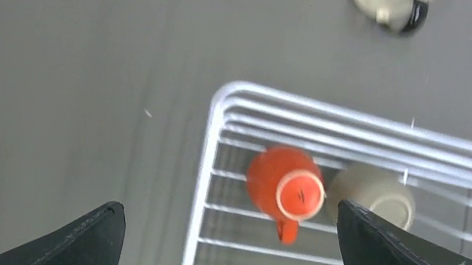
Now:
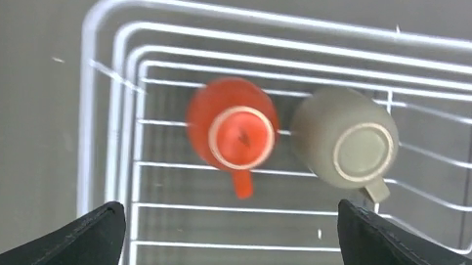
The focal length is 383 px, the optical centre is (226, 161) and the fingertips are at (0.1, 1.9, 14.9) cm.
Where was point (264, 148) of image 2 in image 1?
[316, 205]
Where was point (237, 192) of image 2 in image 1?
[283, 237]
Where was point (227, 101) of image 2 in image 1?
[290, 165]
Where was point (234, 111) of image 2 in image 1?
[297, 174]
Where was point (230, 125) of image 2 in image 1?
[293, 184]
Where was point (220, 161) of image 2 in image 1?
[281, 211]
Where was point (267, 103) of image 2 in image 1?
[317, 170]
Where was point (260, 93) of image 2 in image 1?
[312, 162]
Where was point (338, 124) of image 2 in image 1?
[369, 192]
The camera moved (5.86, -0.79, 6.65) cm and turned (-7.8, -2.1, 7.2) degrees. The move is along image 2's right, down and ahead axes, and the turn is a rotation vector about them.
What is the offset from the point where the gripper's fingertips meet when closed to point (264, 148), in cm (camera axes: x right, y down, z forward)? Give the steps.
Same point in image 1: (316, 205)
Lens distortion: small
With the camera's turn undone = (316, 205) rotated by (7.8, 2.1, -7.2) degrees = (332, 140)
Shift in x = 332 - 264 = 68 px
Pixels from centre = 332 - 226 = 106 px
Depth = (focal length × move right - pixels from centre × move ahead) / shift = (383 × 5.86 - 106 × 6.65) / 68 = (2244.38 - 704.9) / 68 = 1539.48 / 68 = 22.6 cm
Right of the camera = (x - centre x) × depth / focal length = (264 - 226) × 22.6 / 383 = 2.2 cm
Down from the camera = (y - centre y) × depth / focal length = (148 - 161) × 22.6 / 383 = -0.8 cm
Offset = (right, down, depth) - fingertips = (2.2, -0.8, 22.6) - (0.1, 1.9, 14.9) = (2.1, -2.7, 7.7) cm
Between the fingers? no
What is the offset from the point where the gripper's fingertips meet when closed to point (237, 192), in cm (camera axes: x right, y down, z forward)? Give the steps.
Same point in image 1: (283, 237)
Lens distortion: small
With the camera's turn undone = (283, 237) rotated by (7.8, 2.1, -7.2) degrees = (302, 176)
Shift in x = 302 - 237 = 65 px
Pixels from centre = 302 - 226 = 76 px
Depth = (focal length × move right - pixels from centre × move ahead) / shift = (383 × 5.86 - 76 × 6.65) / 65 = (2244.38 - 505.4) / 65 = 1738.98 / 65 = 26.8 cm
Right of the camera = (x - centre x) × depth / focal length = (237 - 226) × 26.8 / 383 = 0.8 cm
Down from the camera = (y - centre y) × depth / focal length = (192 - 161) × 26.8 / 383 = 2.2 cm
Offset = (right, down, depth) - fingertips = (0.8, 2.2, 26.8) - (0.1, 1.9, 14.9) = (0.7, 0.3, 11.9) cm
Between the fingers? no
